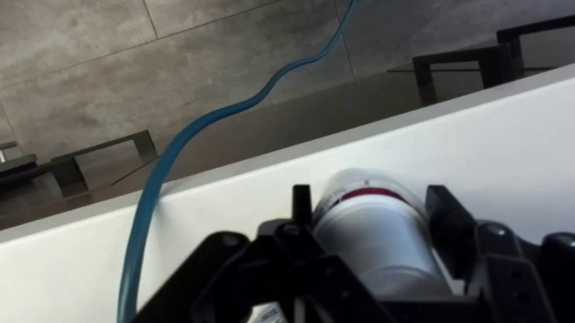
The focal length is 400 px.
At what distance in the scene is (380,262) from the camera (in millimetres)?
115

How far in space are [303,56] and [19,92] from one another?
77.8 centimetres

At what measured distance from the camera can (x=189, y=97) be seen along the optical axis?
1088 mm

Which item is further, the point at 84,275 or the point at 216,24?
the point at 216,24

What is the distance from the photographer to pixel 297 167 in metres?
0.211

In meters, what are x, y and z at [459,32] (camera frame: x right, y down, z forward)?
(0.439, -0.330, 1.008)

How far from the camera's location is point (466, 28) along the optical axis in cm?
100.6

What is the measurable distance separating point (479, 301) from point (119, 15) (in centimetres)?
114.5

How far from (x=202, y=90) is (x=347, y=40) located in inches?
15.97

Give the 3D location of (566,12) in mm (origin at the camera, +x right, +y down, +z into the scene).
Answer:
(698, -375, 989)

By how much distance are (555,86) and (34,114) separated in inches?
48.74

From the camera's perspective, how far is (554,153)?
0.206 m

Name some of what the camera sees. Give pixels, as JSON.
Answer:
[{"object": "small white tub", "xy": [379, 233]}]

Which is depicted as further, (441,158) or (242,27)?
(242,27)

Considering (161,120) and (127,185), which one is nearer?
(127,185)

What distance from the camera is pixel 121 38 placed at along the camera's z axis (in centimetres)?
106.0

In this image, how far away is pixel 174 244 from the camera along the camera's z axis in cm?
22.1

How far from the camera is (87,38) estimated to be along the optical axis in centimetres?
106.3
